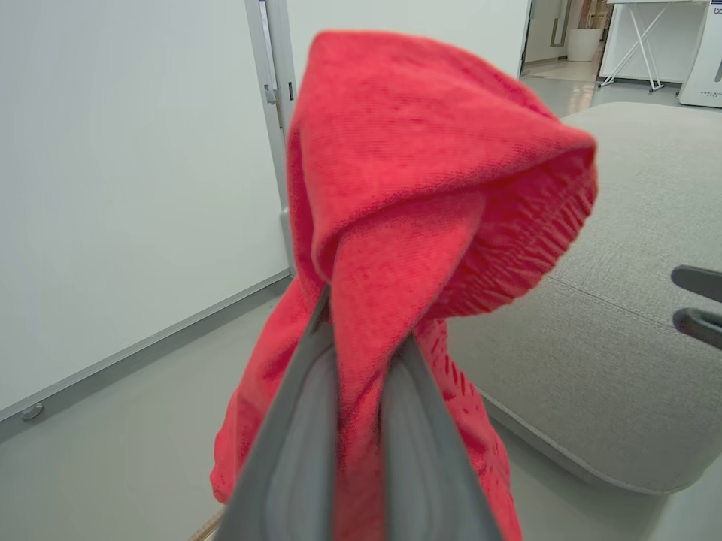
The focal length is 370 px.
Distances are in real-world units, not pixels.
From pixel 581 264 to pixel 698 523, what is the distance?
1.367 ft

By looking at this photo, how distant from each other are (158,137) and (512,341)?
2.078 ft

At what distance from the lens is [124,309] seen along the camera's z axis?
26.55 inches

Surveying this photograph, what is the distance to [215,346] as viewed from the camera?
80.6 centimetres

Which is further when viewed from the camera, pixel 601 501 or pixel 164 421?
pixel 164 421

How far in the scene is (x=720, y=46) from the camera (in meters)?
2.404

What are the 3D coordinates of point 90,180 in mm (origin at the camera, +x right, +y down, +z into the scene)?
(-430, -143, 558)

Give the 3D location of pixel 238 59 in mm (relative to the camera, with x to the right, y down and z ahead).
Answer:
(-222, -382, 643)

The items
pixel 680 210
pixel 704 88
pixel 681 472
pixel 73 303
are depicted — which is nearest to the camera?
pixel 681 472

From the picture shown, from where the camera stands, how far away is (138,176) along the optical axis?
23.75 inches

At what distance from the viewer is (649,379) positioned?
0.375 meters

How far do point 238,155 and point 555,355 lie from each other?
24.89 inches

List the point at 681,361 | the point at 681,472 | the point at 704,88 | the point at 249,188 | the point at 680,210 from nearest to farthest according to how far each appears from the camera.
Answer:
the point at 681,361 < the point at 681,472 < the point at 680,210 < the point at 249,188 < the point at 704,88

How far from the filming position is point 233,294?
833 mm

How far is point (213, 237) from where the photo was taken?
0.744 m

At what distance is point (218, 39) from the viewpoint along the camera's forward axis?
0.608 m

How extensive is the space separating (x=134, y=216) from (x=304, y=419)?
2.257 ft

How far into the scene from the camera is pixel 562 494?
0.540 m

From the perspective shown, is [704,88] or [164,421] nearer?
[164,421]

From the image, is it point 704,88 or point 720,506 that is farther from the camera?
point 704,88

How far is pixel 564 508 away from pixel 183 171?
0.808m

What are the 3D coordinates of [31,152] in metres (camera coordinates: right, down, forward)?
(-0.473, -0.169, 0.492)

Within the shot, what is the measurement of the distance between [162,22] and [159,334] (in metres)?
0.568
